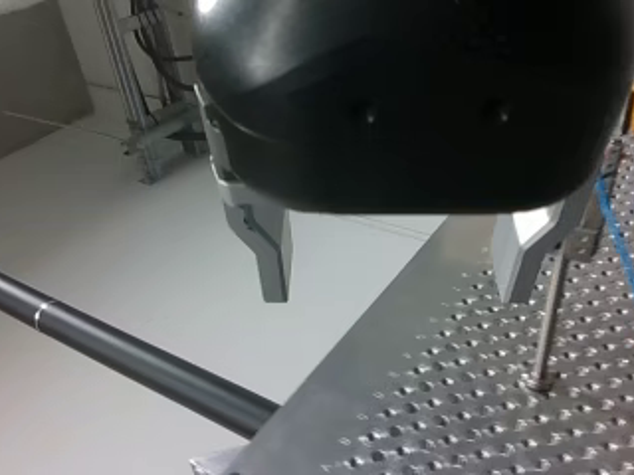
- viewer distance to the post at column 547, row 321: 34.5 centimetres
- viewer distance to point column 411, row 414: 36.6 centimetres
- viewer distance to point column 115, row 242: 184.4 centimetres
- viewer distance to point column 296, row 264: 166.2 centimetres
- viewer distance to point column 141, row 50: 200.6 centimetres
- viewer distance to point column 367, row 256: 166.3 centimetres
